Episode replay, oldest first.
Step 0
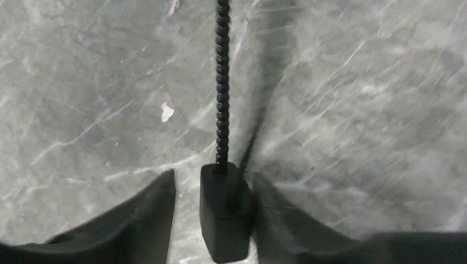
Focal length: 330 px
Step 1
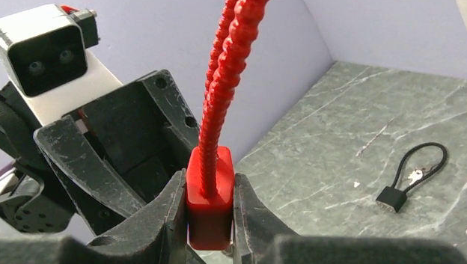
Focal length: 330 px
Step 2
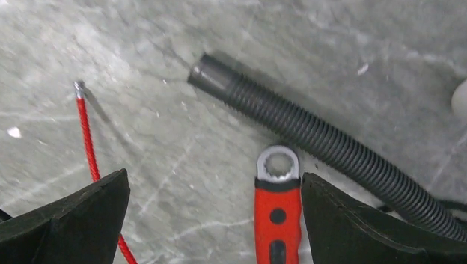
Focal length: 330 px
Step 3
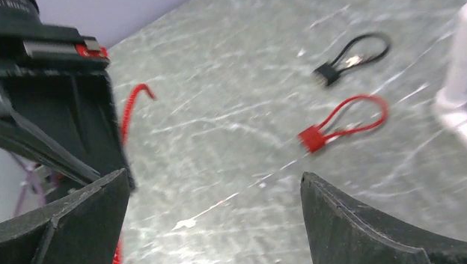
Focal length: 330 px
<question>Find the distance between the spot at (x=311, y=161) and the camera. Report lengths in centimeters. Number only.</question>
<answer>49.0</answer>
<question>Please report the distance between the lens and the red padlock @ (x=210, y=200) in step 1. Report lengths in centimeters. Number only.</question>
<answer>10.6</answer>
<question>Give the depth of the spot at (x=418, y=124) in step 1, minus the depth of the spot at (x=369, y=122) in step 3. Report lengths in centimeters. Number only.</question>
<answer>8.8</answer>
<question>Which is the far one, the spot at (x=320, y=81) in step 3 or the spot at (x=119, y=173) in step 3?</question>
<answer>spot at (x=320, y=81) in step 3</answer>
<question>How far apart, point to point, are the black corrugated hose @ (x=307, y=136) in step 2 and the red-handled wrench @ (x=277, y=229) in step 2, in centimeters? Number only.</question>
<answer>8.2</answer>
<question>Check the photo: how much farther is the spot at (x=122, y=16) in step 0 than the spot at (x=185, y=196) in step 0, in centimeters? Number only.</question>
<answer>5.6</answer>
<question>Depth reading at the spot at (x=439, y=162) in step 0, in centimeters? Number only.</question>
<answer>12.4</answer>
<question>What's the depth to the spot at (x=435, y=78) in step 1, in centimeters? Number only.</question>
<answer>62.9</answer>
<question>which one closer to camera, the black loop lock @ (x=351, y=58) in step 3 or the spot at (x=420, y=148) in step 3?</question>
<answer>spot at (x=420, y=148) in step 3</answer>
